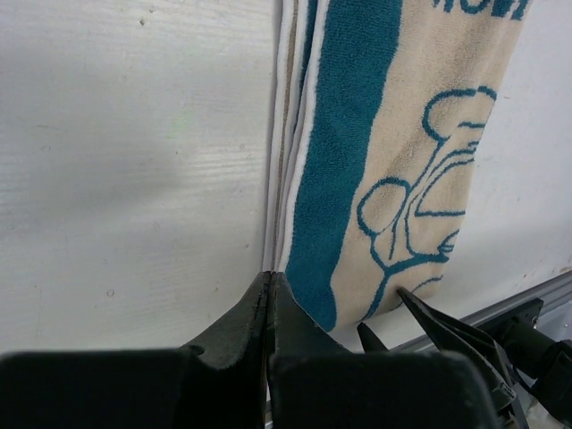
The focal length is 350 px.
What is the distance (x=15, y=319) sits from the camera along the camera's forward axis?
0.587 feet

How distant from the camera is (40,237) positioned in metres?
0.170

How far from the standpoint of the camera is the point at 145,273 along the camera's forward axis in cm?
20.6

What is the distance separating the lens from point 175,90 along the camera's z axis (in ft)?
0.580

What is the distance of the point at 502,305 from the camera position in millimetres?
499

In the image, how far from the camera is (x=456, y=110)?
258 millimetres

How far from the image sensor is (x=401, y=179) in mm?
257

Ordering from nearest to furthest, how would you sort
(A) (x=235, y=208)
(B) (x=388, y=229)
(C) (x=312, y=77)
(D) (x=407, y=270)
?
(C) (x=312, y=77) < (A) (x=235, y=208) < (B) (x=388, y=229) < (D) (x=407, y=270)

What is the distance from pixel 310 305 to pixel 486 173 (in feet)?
0.773

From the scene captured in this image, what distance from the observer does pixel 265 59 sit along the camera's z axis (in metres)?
0.194

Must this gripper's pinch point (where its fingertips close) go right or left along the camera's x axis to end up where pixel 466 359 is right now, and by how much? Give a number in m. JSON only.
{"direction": "right", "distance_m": 0.026}

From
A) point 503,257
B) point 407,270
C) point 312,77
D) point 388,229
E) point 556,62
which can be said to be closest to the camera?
point 312,77

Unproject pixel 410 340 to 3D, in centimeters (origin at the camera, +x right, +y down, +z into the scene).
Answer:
(13.9, 14.4, 40.6)

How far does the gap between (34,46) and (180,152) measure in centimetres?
7.4

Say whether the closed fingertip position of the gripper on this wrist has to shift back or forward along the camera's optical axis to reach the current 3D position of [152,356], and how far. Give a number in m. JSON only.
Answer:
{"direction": "back", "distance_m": 0.115}

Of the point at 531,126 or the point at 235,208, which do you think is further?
the point at 531,126

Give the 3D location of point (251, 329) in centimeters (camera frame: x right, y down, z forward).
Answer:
(-1.0, 2.7, 8.5)

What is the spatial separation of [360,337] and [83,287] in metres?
0.223

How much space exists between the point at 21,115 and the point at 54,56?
0.095ft

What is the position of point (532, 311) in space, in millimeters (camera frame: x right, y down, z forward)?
(380, 149, 545)

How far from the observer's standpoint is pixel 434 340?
0.252 m

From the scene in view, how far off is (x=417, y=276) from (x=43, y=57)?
0.980ft

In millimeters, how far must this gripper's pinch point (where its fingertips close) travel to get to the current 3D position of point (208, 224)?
82

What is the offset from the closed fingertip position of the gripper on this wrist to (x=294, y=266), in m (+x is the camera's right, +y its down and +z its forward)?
(0.010, 0.009, 0.087)

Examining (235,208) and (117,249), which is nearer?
(117,249)

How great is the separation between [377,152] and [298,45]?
85 millimetres

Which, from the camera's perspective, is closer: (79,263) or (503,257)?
(79,263)
